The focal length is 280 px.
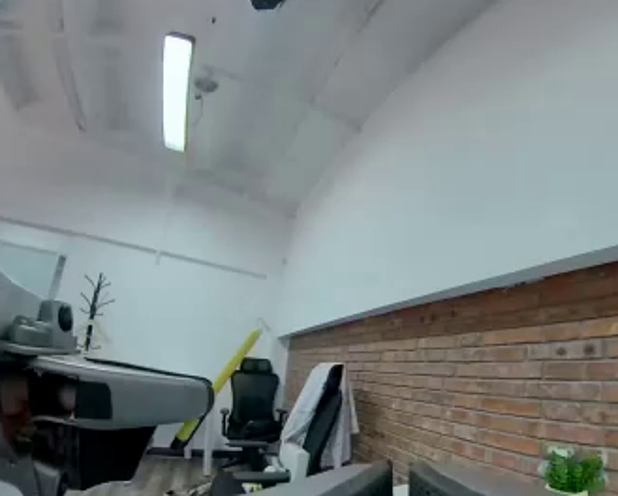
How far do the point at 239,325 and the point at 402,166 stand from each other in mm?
2783

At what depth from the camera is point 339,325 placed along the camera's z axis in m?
2.149

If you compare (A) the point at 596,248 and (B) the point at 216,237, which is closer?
(A) the point at 596,248

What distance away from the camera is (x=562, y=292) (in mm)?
631

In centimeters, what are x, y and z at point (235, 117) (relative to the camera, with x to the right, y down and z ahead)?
(-76.7, -131.7, 297.3)

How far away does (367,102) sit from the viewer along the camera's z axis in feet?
8.078

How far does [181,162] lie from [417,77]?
120.16 inches

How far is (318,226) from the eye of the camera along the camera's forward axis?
2980 millimetres

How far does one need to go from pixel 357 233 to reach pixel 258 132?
184.8 cm

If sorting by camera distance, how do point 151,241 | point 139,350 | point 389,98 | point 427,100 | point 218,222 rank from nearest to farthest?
point 427,100 < point 389,98 < point 139,350 < point 151,241 < point 218,222

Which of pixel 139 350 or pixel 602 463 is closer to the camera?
pixel 602 463

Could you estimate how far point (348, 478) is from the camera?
0.254ft

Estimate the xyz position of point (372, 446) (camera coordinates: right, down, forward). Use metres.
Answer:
(0.298, 1.074, 1.282)

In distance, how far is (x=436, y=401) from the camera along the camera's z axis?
3.175 ft

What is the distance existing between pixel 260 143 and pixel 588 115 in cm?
308.1

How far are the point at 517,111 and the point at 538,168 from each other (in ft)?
1.023

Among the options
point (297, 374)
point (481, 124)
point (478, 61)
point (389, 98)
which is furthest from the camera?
point (297, 374)

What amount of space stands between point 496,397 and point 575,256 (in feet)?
1.771

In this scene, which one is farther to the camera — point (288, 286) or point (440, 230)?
point (288, 286)

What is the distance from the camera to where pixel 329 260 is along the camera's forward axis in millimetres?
2325

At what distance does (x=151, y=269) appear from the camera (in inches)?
137.26

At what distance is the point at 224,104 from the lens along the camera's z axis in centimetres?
282.9

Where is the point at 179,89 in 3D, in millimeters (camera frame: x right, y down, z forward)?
(-1078, -1286, 2293)
